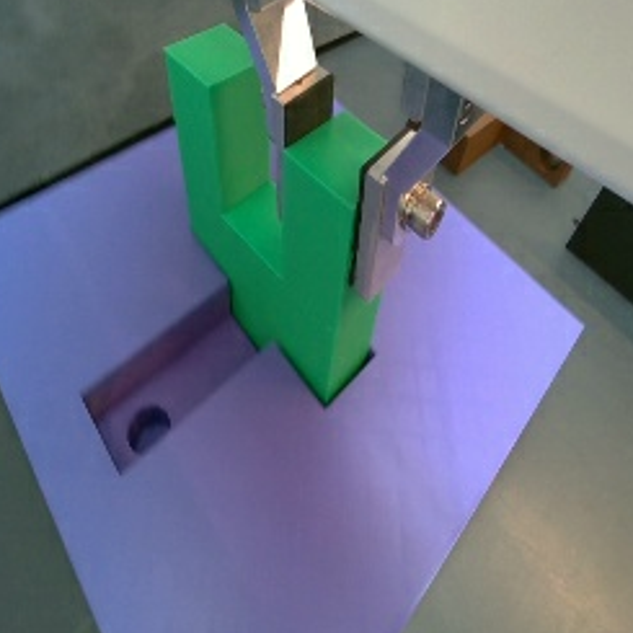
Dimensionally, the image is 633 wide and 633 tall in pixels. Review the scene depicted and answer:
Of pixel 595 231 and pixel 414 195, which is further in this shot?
pixel 595 231

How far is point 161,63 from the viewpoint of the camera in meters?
0.324

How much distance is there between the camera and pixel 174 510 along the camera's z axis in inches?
5.81

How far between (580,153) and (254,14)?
0.090m

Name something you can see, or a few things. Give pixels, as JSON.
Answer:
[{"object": "green block", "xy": [277, 231]}]

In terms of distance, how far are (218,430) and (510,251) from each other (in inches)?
9.99

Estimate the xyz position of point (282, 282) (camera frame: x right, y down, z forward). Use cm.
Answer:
(-1.4, -1.0, 16.7)

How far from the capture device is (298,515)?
15.2 centimetres

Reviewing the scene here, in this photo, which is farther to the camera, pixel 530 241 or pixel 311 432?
pixel 530 241

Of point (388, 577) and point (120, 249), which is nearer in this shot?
point (388, 577)

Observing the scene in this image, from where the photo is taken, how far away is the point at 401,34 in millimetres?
74

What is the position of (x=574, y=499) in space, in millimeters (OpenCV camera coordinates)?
(145, 77, 226)

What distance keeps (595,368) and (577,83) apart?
26.5 centimetres

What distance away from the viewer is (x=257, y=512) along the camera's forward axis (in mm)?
151

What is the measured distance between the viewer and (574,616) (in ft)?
0.650

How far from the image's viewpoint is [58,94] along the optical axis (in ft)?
0.930

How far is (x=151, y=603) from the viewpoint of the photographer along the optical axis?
13.3cm

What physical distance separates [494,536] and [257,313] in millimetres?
151
